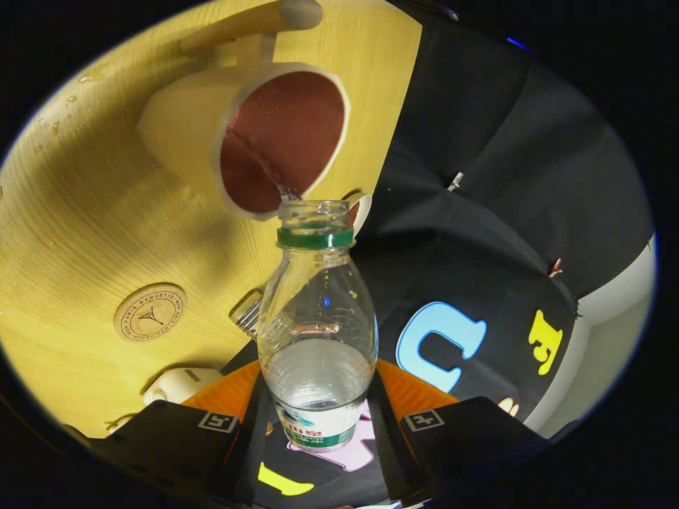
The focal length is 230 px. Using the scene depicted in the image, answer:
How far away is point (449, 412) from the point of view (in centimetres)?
6.4

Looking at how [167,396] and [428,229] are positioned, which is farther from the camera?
[428,229]

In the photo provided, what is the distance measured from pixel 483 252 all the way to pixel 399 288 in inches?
18.27

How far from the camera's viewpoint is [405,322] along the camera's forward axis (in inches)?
25.24

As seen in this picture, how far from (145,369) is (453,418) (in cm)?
36.0

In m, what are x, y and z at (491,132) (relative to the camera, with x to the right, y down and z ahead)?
(0.620, -0.563, 0.647)

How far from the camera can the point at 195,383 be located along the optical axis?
258mm

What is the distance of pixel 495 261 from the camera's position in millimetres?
832

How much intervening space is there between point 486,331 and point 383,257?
0.485 meters

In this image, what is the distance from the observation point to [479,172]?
0.794 metres

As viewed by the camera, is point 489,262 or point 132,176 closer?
point 132,176

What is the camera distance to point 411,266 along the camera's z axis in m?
0.761

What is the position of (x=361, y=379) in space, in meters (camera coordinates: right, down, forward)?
(0.012, 0.069, 0.097)

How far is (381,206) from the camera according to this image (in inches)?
35.95

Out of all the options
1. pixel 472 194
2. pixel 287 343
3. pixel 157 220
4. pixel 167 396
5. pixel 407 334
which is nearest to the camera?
pixel 287 343

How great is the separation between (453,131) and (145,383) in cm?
123.4

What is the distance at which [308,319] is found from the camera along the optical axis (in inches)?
3.56
